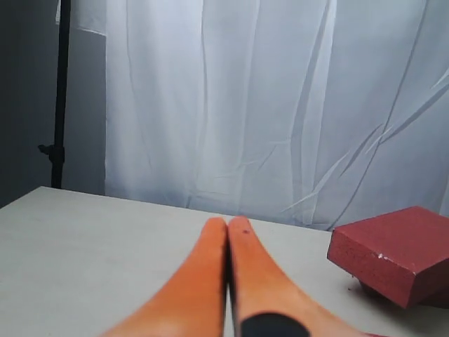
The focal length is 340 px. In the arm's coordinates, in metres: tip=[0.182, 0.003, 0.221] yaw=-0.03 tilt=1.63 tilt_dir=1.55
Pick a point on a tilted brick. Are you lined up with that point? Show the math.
Tilted brick: pixel (400, 253)
Spot straight below the gripper: below the image
Error right in the image ≈ 0.263 m
Error up in the image ≈ 0.295 m
Image right, in the arm's axes = (cos(yaw), sin(yaw)) = (cos(-0.03), sin(-0.03)) = (1.000, -0.030)
Image up, in the arm's axes = (-sin(yaw), cos(yaw)) = (0.030, 1.000)
Move = error right * image right + error up * image up = 0.263 * (1.000, -0.030) + 0.295 * (0.030, 1.000) = (0.272, 0.287) m
Target = tip + move = (0.182, 0.003) + (0.272, 0.287) = (0.454, 0.290) m
Distance to move = sqrt(0.272^2 + 0.287^2) = 0.395 m
Lined up (within 0.02 m)? 0.395 >= 0.02, so no
